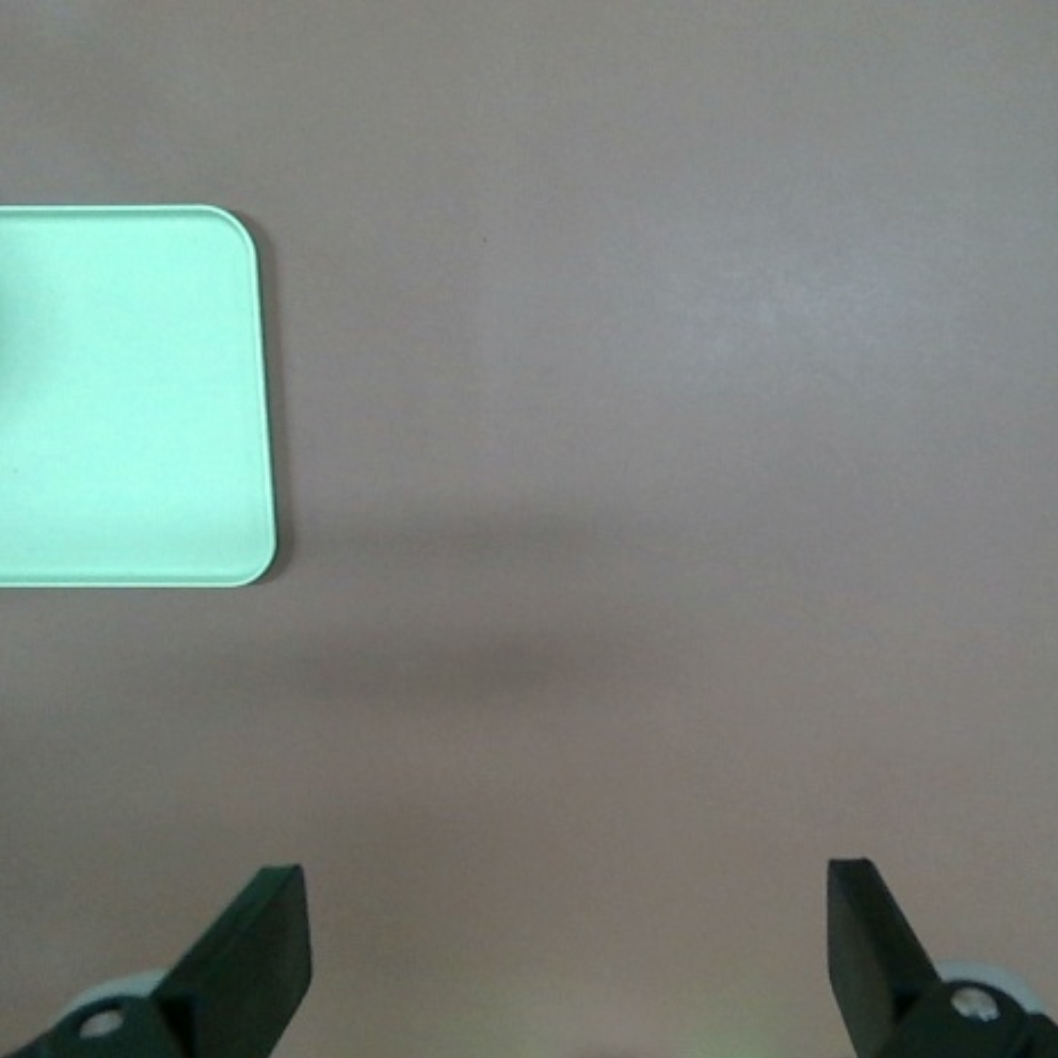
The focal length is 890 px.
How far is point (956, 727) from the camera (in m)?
0.665
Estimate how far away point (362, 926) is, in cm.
70.1
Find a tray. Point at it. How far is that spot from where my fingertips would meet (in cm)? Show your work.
Where the fingertips would meet: pixel (568, 874), depth ≈ 16.4 cm
Tray: pixel (81, 444), depth ≈ 63.2 cm
Ahead = object depth - fingertip depth = 63.2 - 16.4 = 46.8 cm
Right of the fingertips ≈ -38.3 cm
Down from the fingertips ≈ -13.7 cm
Straight-line distance = sqrt(ahead^2 + right^2 + down^2) = sqrt(46.8^2 + (-38.3)^2 + (-13.7)^2) = 62.0 cm
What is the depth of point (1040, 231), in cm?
60.2
